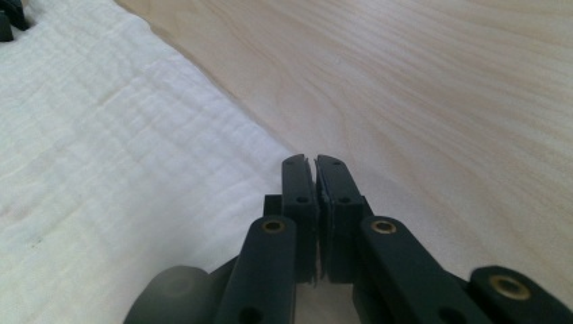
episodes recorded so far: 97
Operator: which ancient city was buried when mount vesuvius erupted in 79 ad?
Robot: pompeii was buried by that eruption, along with nearby herculaneum.
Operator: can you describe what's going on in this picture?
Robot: a black robot gripper with its two fingers close together is pointing out over a pale wood-grain surface. a white cloth covers the left side, and part of something dark shows in the top left corner.
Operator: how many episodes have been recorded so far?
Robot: 97 episodes
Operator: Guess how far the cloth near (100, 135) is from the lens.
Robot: 14.7 cm.
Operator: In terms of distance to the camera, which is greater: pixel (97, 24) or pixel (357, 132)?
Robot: Pixel (97, 24).
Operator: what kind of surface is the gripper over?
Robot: it's over a light wood-grain surface, partly covered by a white cloth.
